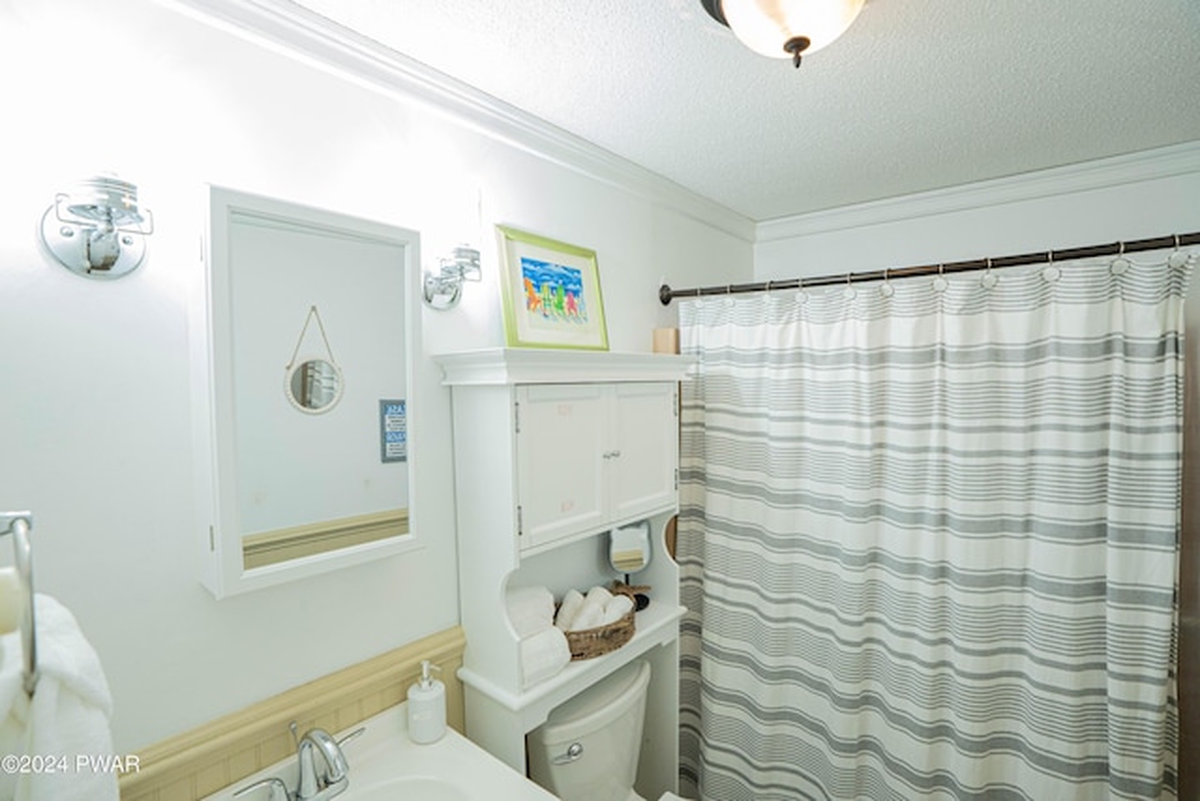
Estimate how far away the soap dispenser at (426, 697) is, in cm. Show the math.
Edges: (424, 659), (427, 745)
Physical size ≈ 20.3 cm
Apparent size = √((427 - 424)² + (745 - 659)²) = 86 px
Focal length ≈ 560 px
Distance from the camera = focal length · physical size / apparent size = 560 · 20.3 / 86 = 132.2 cm
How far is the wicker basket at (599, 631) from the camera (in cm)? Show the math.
Edges: (563, 629), (636, 629)
Physical size ≈ 20.1 cm
Apparent size = 636 - 563 = 73 px
Distance from the camera = focal length · physical size / apparent size = 560 · 20.1 / 73 = 154.2 cm
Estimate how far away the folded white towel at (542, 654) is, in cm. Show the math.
Edges: (556, 627), (522, 687)
Physical size ≈ 17.5 cm
Apparent size = √((556 - 522)² + (687 - 627)²) = 69 px
Distance from the camera = focal length · physical size / apparent size = 560 · 17.5 / 69 = 142.0 cm
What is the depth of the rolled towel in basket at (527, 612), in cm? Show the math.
Edges: (529, 586), (529, 637)
Physical size ≈ 13.7 cm
Apparent size = 637 - 586 = 51 px
Distance from the camera = focal length · physical size / apparent size = 560 · 13.7 / 51 = 150.4 cm
